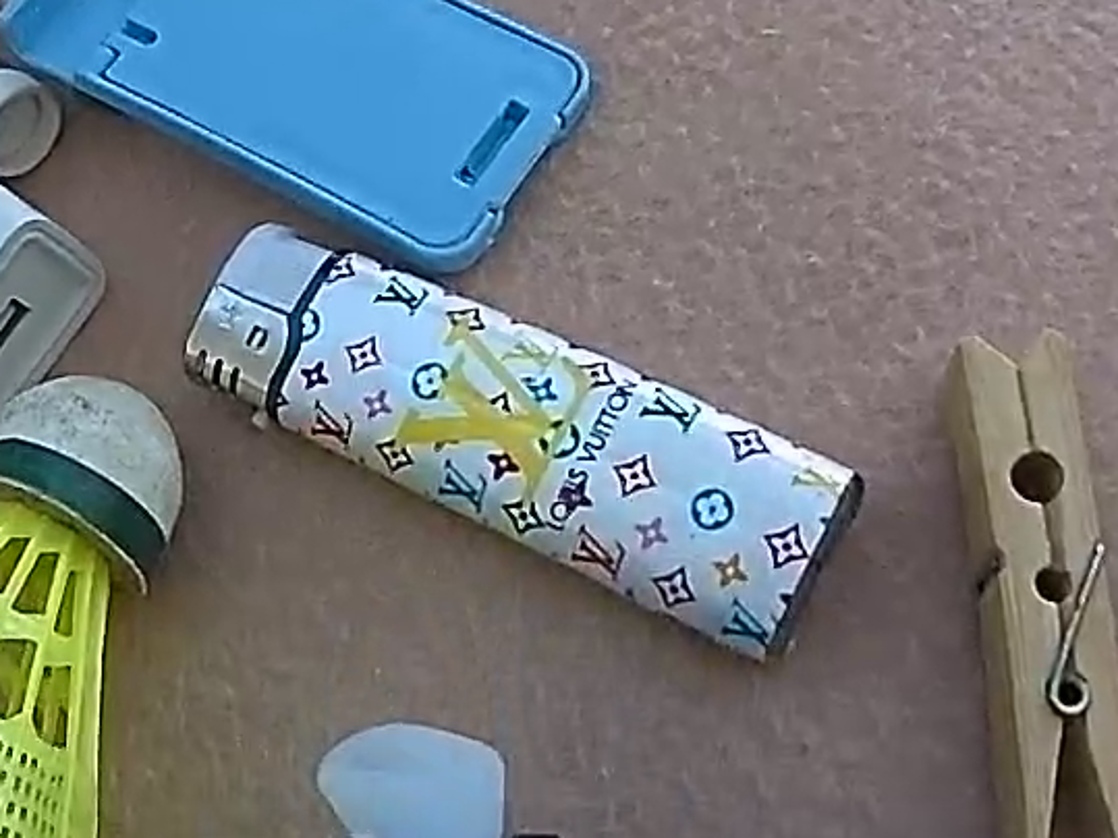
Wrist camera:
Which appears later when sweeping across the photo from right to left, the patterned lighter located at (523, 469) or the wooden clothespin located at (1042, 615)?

The patterned lighter.

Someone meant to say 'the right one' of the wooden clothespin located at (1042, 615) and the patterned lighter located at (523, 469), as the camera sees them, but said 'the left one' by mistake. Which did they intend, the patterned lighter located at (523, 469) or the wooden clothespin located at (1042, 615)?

The wooden clothespin.

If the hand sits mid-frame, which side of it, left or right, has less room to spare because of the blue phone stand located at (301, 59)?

Left.

